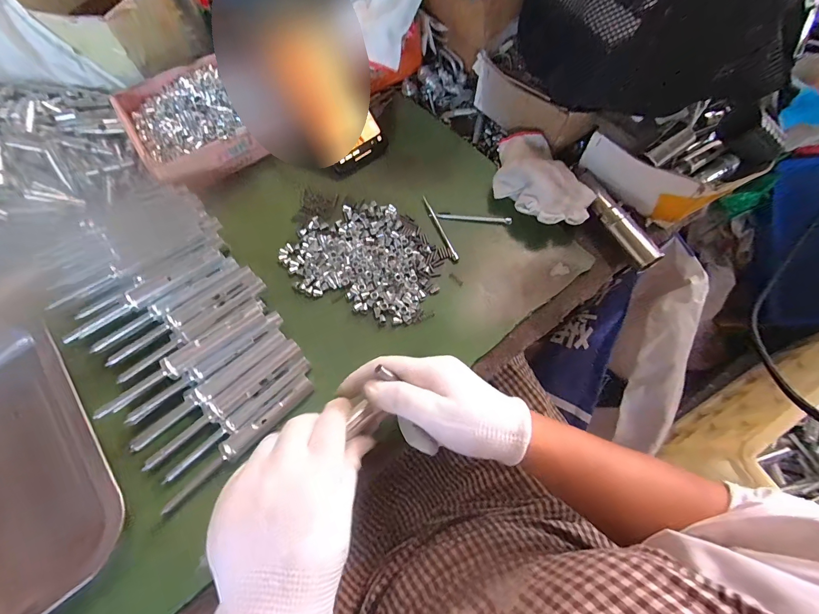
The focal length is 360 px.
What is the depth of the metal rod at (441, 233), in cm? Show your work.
Edge pixels: (423, 196), (456, 263)
Physical size ~ 8.0 cm
Apparent size = sqrt((456 - 423)**2 + (263 - 196)**2) = 75 px
Depth = focal length * physical size / apparent size = 360 * 8.0 / 75 = 38.4 cm
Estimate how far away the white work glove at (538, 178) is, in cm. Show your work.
Edge pixels: (493, 195), (595, 195)
Physical size ~ 11.0 cm
Apparent size = 595 - 493 = 102 px
Depth = focal length * physical size / apparent size = 360 * 11.0 / 102 = 38.8 cm
